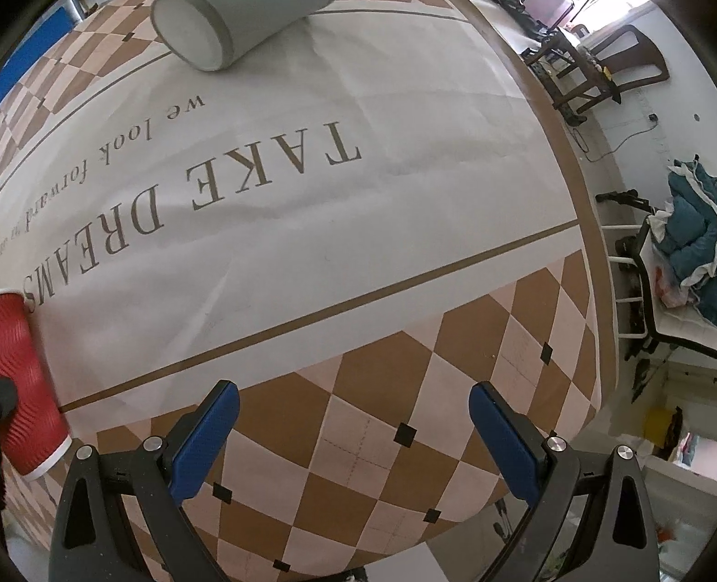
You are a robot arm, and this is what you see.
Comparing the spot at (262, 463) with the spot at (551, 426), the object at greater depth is the spot at (551, 426).
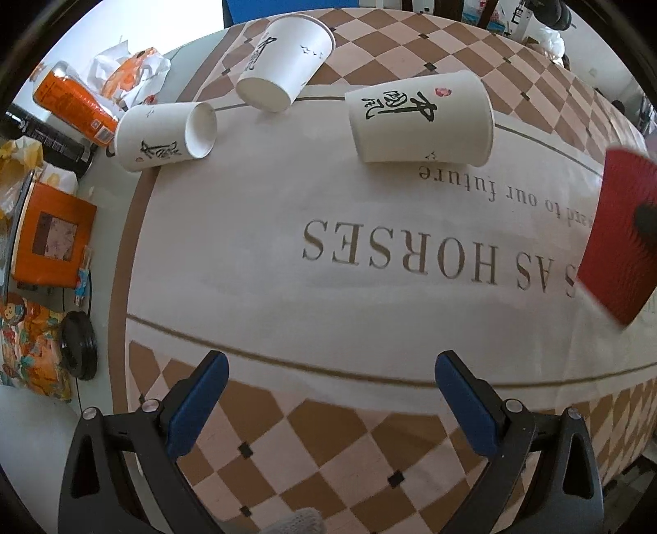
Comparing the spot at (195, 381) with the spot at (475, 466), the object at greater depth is the spot at (475, 466).
